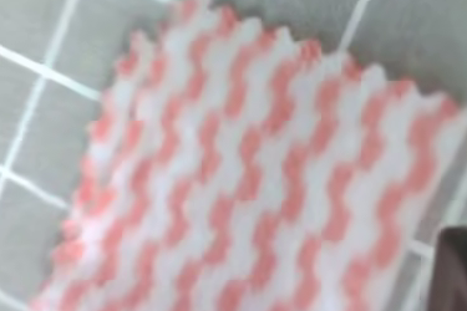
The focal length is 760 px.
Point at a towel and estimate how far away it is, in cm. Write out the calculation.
Pixel: (252, 214)
Edge pixels: (85, 152), (392, 282)
Span in the image = √((392 - 85)² + (282 - 152)²) = 333 px
Physical span ≈ 10.9 cm
Depth = focal length · physical span / span in the image = 760 · 10.9 / 333 = 24.9 cm
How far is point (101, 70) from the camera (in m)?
0.260
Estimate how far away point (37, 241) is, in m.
0.265
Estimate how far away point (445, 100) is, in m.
0.215
